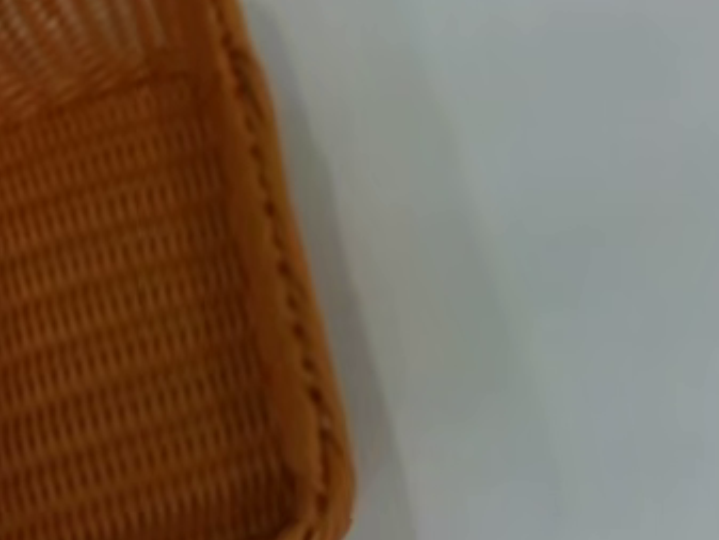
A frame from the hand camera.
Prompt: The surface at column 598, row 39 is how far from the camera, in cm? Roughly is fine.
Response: Roughly 57 centimetres

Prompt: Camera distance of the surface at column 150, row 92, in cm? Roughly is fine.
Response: Roughly 59 centimetres

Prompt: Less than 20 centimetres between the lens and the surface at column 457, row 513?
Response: No

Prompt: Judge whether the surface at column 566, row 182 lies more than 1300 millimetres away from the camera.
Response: No

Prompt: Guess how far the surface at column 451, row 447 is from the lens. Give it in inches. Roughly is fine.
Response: Roughly 20 inches

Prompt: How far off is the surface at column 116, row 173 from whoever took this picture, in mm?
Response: Roughly 573 millimetres

